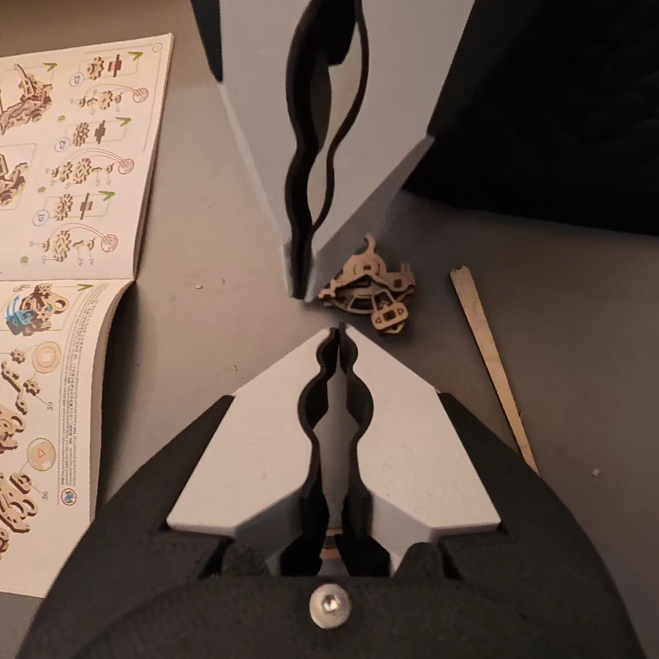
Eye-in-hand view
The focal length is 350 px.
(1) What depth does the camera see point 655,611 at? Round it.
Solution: around 4 inches
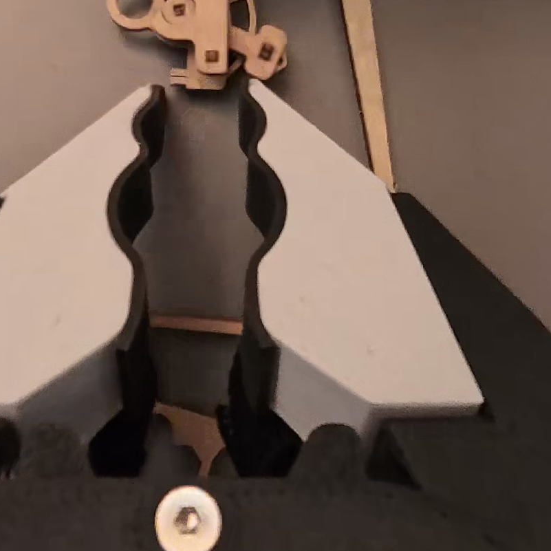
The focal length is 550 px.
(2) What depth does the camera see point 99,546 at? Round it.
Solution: around 2 inches
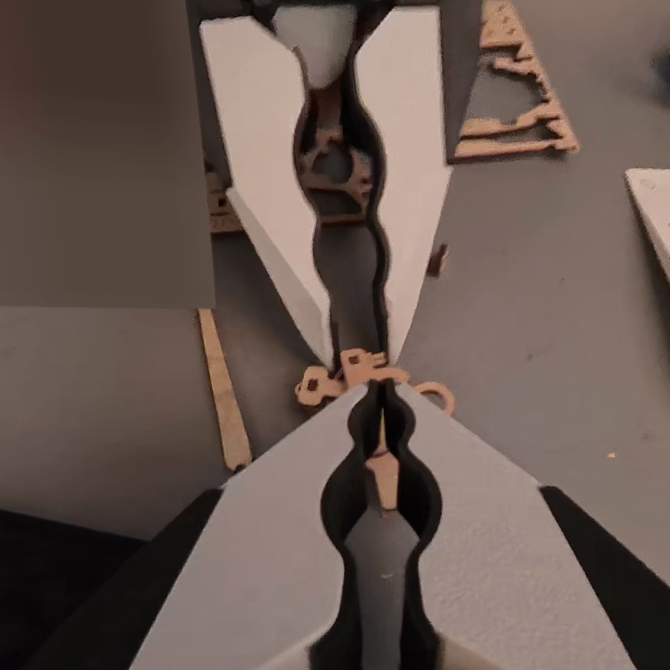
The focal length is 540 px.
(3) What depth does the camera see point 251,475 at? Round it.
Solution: around 4 inches
